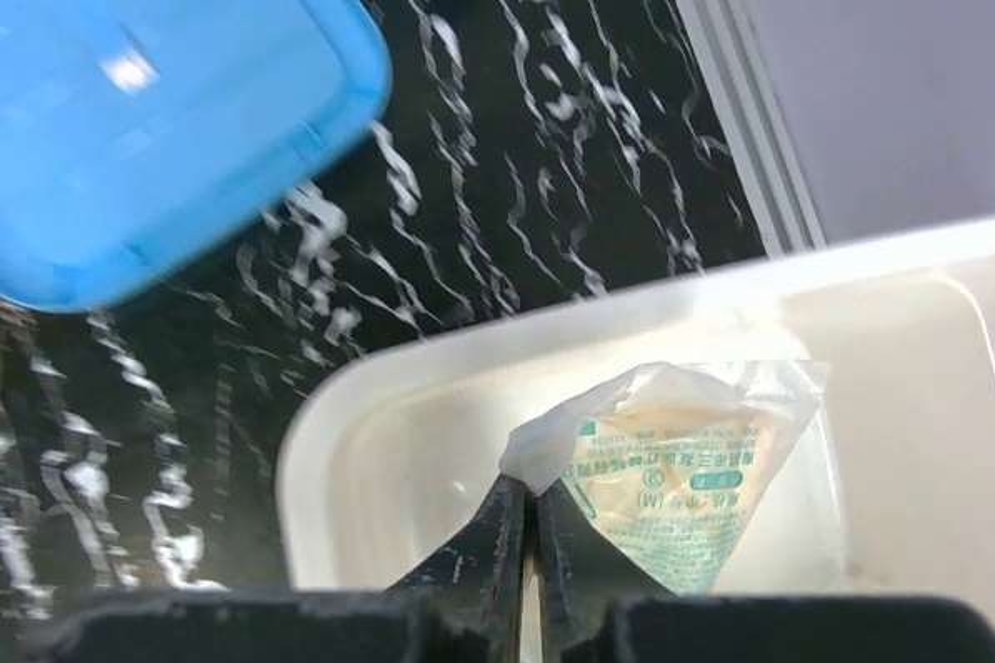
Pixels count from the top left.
<question>in this photo, which way does the blue lid at 160,120 have to slide to end up at the white bin at 924,483: right or left?
A. right
B. left</question>
<answer>A</answer>
<question>Picture-wise, is the blue lid at 160,120 up or down from the white bin at 924,483?
A. up
B. down</question>
<answer>A</answer>
<question>Would the fingertips go beyond being level with the blue lid at 160,120 if the gripper moved 500 mm the way it points?
A. Yes
B. No</question>
<answer>A</answer>
<question>gripper goes 300 mm forward, fingertips past the white bin at 924,483?
A. Yes
B. No</question>
<answer>A</answer>
